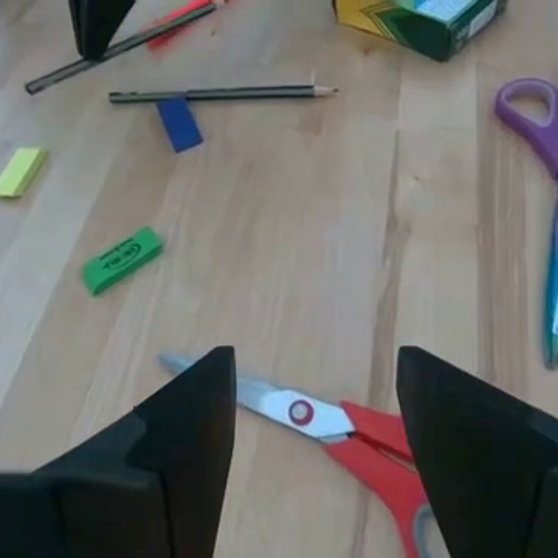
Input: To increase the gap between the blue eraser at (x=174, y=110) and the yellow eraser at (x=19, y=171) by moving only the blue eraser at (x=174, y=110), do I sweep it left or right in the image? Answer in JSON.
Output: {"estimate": "right"}
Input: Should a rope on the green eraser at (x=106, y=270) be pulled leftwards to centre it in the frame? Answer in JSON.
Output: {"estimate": "no"}
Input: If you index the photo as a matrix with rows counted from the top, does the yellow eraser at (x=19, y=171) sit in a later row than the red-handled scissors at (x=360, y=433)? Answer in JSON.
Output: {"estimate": "no"}
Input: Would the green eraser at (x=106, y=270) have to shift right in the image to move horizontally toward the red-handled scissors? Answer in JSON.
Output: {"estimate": "yes"}
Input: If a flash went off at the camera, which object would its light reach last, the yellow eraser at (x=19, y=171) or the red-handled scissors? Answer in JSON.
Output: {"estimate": "the yellow eraser"}
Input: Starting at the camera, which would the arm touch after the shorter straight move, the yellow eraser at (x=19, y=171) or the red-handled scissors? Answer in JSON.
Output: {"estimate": "the red-handled scissors"}
